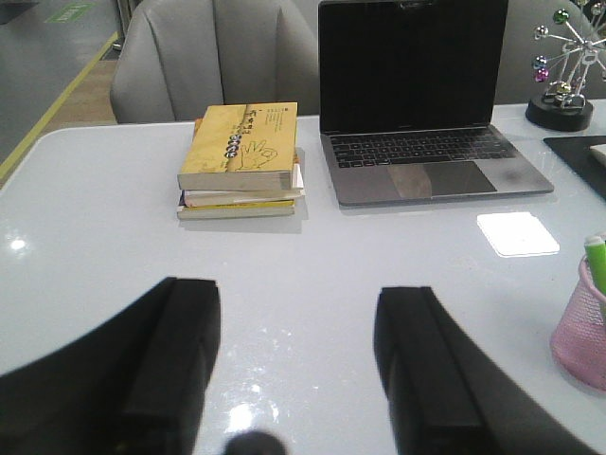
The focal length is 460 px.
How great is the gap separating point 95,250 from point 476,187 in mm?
506

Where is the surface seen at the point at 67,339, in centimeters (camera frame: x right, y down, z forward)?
(-23.0, 13.0, 45.7)

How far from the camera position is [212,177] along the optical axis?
1.923 feet

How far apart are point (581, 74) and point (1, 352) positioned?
91.4cm

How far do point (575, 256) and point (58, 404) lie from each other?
596mm

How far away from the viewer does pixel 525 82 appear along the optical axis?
103.0cm

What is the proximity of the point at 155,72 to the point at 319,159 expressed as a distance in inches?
19.24

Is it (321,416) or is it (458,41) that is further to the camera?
(458,41)

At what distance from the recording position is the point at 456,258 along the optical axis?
54.5 cm

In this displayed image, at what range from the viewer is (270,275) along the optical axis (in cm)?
52.5

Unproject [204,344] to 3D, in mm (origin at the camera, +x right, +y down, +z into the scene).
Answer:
(-20, 28, 94)

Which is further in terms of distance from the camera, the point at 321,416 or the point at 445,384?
the point at 321,416

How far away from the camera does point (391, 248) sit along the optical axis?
559 mm

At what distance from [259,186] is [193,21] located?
0.606 metres

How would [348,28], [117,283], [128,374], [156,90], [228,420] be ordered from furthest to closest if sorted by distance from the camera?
[156,90] → [348,28] → [117,283] → [228,420] → [128,374]

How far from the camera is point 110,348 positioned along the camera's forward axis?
0.080 meters

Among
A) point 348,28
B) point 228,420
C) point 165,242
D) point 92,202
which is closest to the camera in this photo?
point 228,420

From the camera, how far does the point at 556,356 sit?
428mm

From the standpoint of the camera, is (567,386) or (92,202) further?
(92,202)

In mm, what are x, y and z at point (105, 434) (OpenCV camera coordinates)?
(-30, 35, 71)

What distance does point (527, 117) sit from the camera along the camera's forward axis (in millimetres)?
851

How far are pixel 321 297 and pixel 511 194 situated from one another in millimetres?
325

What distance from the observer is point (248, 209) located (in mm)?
608
